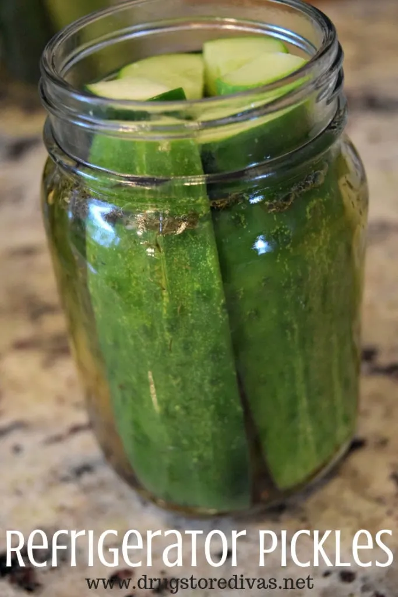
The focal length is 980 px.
Looking through the camera, the green cucumber at pixel 285,283 is about 25.3 cm away.
The camera is separated from the green cucumber in background at pixel 167,327 by 25.3 cm.
The actual distance between the green cucumber in background at pixel 167,327 and the green cucumber at pixel 285,283 is close to 3.3 cm.
The object referred to as the green cucumber at pixel 285,283 is roughly 11.0 cm long.
The real-world width of the green cucumber at pixel 285,283 is close to 3.5 cm.
A grasp on the green cucumber in background at pixel 167,327 requires a jaw opening of about 3.3 cm.
